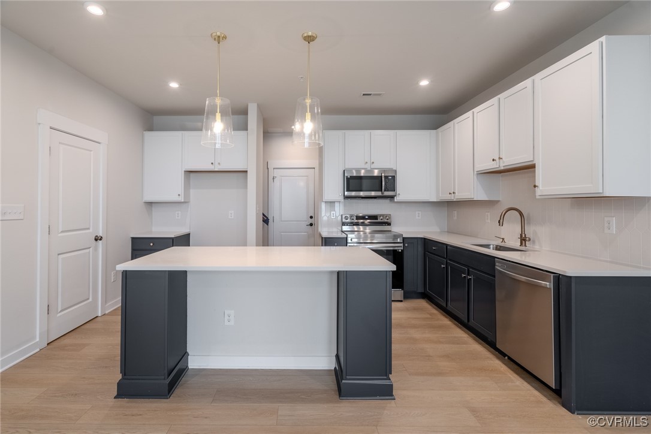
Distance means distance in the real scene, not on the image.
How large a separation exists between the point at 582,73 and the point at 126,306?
3.15 metres

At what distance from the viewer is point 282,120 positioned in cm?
476

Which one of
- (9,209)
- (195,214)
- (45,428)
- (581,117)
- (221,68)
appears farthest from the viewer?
(195,214)

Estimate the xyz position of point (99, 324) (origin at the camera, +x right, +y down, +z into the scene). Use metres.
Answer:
(-2.30, 1.09, 3.27)

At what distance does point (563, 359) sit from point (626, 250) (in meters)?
0.83

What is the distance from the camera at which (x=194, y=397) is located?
198 centimetres

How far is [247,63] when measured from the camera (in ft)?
9.72

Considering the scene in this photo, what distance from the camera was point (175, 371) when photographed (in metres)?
2.09

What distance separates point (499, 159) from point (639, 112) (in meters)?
1.09

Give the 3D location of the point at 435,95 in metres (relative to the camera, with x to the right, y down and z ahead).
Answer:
(1.32, -1.46, 3.86)

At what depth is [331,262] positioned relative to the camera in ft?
6.56

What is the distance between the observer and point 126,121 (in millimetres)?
3965

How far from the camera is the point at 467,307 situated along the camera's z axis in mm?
3031

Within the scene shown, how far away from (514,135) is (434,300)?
206 centimetres

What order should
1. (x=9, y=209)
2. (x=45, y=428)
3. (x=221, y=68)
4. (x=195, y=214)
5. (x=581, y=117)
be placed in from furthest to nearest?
(x=195, y=214)
(x=221, y=68)
(x=9, y=209)
(x=581, y=117)
(x=45, y=428)

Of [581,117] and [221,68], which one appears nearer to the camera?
[581,117]

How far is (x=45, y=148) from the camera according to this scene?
107 inches

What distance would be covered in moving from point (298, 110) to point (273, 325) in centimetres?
154

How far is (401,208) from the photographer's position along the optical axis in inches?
186

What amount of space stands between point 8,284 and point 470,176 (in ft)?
13.7

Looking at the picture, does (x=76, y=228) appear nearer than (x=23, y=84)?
No

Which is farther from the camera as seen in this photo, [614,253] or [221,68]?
[221,68]

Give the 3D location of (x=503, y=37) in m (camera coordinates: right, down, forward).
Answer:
(1.39, -1.41, 2.52)
